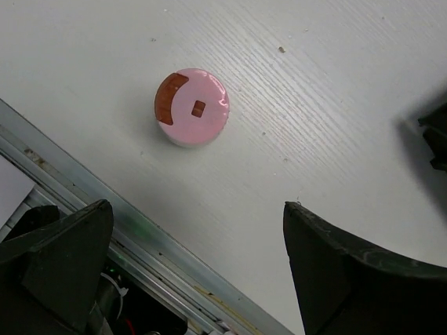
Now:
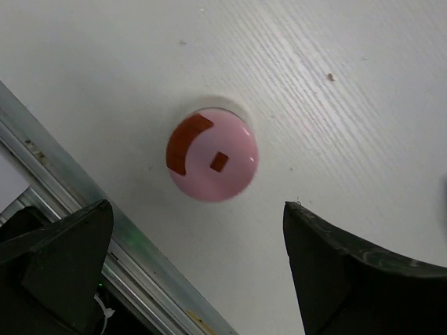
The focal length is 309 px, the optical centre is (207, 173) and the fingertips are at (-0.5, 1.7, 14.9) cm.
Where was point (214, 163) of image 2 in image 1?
[195, 110]
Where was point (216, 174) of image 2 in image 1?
[197, 119]
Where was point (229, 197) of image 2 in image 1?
[211, 137]
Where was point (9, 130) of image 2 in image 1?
[8, 142]
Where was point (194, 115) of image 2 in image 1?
[171, 74]
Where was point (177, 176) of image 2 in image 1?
[166, 127]
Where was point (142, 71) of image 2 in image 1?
[121, 68]
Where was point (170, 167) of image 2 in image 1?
[159, 119]
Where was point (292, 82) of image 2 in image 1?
[250, 59]
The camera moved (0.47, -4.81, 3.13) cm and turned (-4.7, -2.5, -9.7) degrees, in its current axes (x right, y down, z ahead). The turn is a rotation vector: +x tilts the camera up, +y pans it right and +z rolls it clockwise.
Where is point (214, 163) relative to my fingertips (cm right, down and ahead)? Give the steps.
Match in image 1: (195, 110)
Lens distortion: small
With the camera's turn undone = (195, 110) rotated by (4.7, 2.5, 9.7) degrees = (222, 83)
Disparity in y = 83 - 163 = -80 px
Pixels from centre = 83 - 173 = -90 px
Depth = (focal length · move down - pixels from centre · move ahead) / disparity = (309 · (-4.81) - (-90) · 3.13) / (-80) = (-1486.29 - (-281.7)) / (-80) = -1204.59 / (-80) = 15.1 cm
Right of the camera = (x - centre x) · depth / focal length = (214 - 207) · 15.1 / 309 = 0.3 cm
Down from the camera = (y - centre y) · depth / focal length = (163 - 173) · 15.1 / 309 = -0.5 cm
From the fingertips = (right, down, depth) - fingertips = (0.3, -0.5, 15.1) - (-0.5, 1.7, 14.9) = (0.8, -2.2, 0.2) cm
Between the fingers? no
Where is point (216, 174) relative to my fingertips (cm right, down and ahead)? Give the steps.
Match in image 1: (197, 119)
Lens distortion: small
With the camera's turn undone = (197, 119) rotated by (4.7, 2.5, 9.7) degrees = (222, 93)
Disparity in y = 93 - 174 = -81 px
Pixels from centre = 93 - 173 = -80 px
Depth = (focal length · move down - pixels from centre · move ahead) / disparity = (309 · (-4.81) - (-80) · 3.13) / (-81) = (-1486.29 - (-250.4)) / (-81) = -1235.89 / (-81) = 15.3 cm
Right of the camera = (x - centre x) · depth / focal length = (216 - 207) · 15.3 / 309 = 0.4 cm
Down from the camera = (y - centre y) · depth / focal length = (174 - 173) · 15.3 / 309 = 0.0 cm
From the fingertips = (right, down, depth) - fingertips = (0.4, 0.0, 15.3) - (-0.5, 1.7, 14.9) = (0.9, -1.7, 0.4) cm
Between the fingers? maybe
